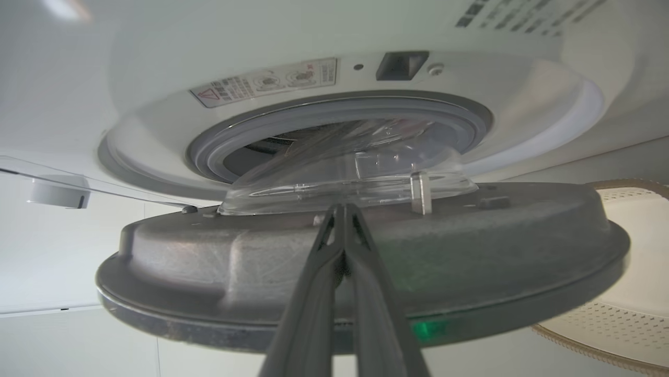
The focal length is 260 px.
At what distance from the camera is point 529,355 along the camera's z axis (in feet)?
1.622

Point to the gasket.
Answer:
[334, 112]

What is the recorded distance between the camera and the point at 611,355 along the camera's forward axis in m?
0.351

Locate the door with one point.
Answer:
(209, 272)

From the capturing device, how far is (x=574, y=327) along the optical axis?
41.7cm
